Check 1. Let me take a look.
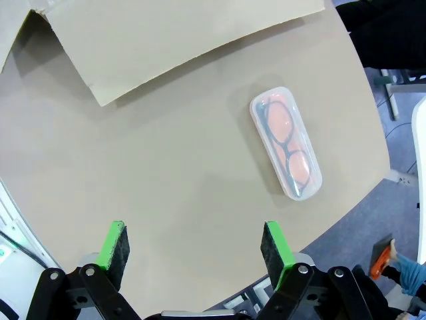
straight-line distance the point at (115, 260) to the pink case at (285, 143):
0.280 m
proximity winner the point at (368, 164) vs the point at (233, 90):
the point at (233, 90)
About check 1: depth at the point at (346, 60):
0.339 m
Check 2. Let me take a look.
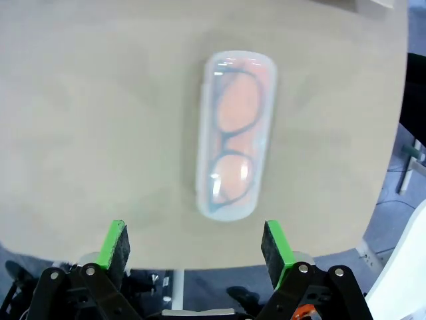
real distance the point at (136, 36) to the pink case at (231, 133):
0.132 m
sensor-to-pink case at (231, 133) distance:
0.236 m
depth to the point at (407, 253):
0.364 m
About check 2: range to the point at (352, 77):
0.219 m
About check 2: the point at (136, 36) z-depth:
0.193 m
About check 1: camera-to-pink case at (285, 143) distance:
0.328 m
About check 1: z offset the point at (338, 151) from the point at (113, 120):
0.084 m
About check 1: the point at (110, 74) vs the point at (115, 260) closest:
the point at (115, 260)
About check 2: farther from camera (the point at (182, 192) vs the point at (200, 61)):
the point at (182, 192)
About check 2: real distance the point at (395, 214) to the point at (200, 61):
1.946 m
